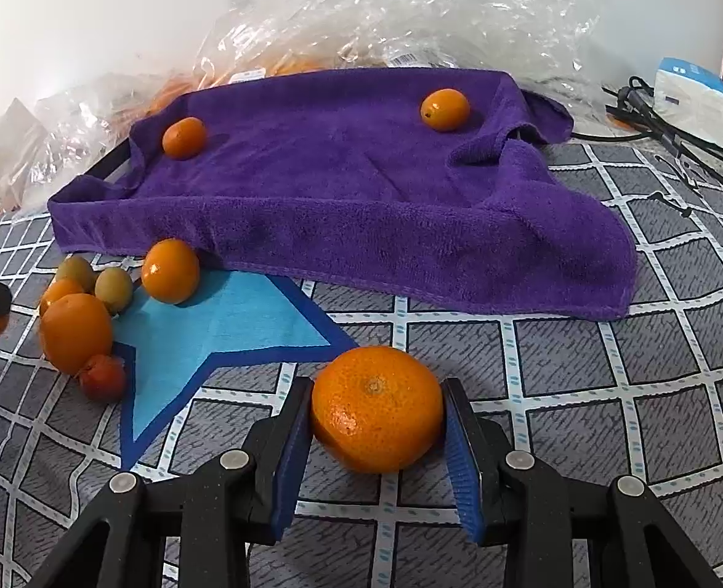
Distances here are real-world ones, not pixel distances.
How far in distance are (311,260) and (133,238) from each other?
0.394 feet

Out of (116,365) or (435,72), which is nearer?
(116,365)

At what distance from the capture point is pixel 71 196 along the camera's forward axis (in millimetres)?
230

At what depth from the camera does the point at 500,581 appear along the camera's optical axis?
0.263 ft

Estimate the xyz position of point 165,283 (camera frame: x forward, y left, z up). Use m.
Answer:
(0.164, 0.093, 0.005)

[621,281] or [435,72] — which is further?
[435,72]

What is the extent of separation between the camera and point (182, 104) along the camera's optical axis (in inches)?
12.96

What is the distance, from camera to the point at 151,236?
18.8 cm

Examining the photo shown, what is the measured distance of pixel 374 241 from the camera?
148mm

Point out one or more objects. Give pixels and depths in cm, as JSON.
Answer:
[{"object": "round dimpled mandarin", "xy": [377, 407], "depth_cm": 9.7}, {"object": "purple towel", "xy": [344, 179], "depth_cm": 21.5}]

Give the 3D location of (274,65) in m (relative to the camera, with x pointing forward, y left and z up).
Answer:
(0.338, 0.093, 0.238)

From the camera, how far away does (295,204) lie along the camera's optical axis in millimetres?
152

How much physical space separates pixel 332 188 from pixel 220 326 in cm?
10.0

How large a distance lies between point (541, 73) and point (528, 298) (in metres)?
0.292

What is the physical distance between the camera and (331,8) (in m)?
0.330

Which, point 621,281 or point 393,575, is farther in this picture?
point 621,281

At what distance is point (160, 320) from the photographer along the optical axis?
0.562 ft
